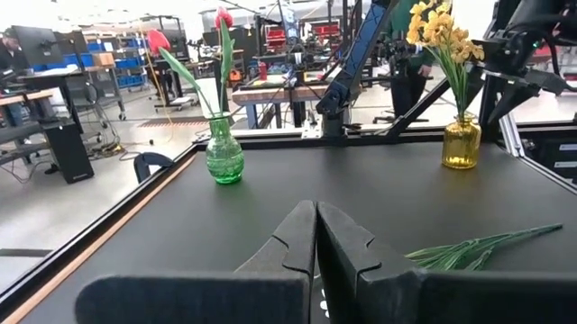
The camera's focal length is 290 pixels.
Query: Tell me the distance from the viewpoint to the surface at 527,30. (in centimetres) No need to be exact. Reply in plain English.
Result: From where the picture was taken, the surface at 527,30 is about 45 cm away.
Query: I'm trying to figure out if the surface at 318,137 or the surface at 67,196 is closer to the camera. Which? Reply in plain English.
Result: Of the surface at 318,137 and the surface at 67,196, the shallower in depth is the surface at 318,137.
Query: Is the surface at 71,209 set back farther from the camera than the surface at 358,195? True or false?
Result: true
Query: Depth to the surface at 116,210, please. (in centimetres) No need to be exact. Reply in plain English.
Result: The distance from the camera to the surface at 116,210 is 51 cm.
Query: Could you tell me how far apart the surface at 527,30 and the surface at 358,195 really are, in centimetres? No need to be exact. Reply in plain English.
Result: Measured in 3D, the distance from the surface at 527,30 to the surface at 358,195 is 37 cm.
